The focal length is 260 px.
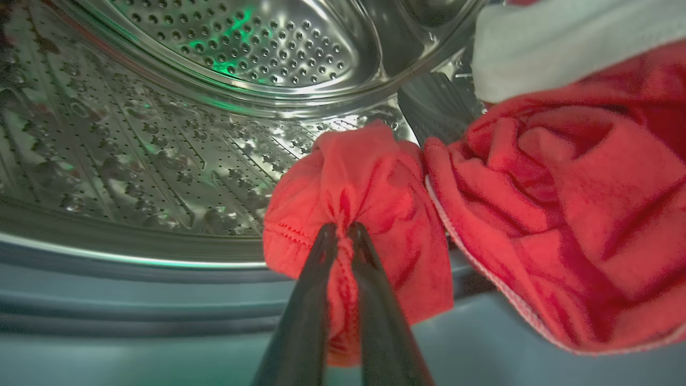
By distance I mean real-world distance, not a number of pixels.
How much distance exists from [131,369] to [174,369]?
0.017 m

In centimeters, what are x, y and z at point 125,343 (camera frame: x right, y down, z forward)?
(-9.4, 6.8, 10.7)

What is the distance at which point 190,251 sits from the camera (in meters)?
0.150

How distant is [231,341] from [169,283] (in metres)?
0.044

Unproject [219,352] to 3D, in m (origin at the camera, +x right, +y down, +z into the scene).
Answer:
(-0.058, 0.078, 0.120)

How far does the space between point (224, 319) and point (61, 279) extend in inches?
2.84

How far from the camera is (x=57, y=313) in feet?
0.326

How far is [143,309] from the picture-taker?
0.119 metres

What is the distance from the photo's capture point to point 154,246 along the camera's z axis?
0.142 m

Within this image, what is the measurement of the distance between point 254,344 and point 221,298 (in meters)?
0.030

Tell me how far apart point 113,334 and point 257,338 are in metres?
0.062

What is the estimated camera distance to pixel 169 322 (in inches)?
4.78

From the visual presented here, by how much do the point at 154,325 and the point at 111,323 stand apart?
0.056 feet

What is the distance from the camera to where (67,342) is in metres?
0.096

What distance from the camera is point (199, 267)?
0.473ft

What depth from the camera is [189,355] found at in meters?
0.116

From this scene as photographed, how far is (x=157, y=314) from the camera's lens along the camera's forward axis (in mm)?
121

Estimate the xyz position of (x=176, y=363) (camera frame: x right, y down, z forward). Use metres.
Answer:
(-0.074, 0.079, 0.112)
